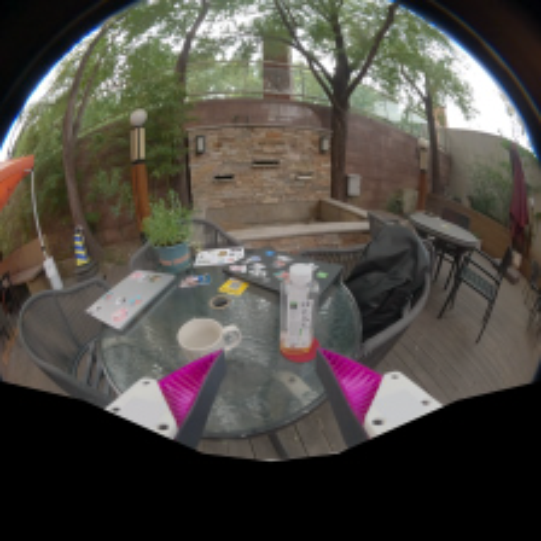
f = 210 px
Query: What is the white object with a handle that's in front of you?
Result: It is a white mug.
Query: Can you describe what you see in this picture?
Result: I see an outdoor patio with a glass-topped table holding a mug, a bottle, laptops and a potted plant, with chairs, trees and a stone wall behind it and my two gripper fingers in front.
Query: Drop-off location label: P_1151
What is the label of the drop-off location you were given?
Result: P_1151
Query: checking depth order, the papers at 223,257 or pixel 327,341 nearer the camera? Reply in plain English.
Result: For the papers at 223,257 versus pixel 327,341, closer to the camera is pixel 327,341.
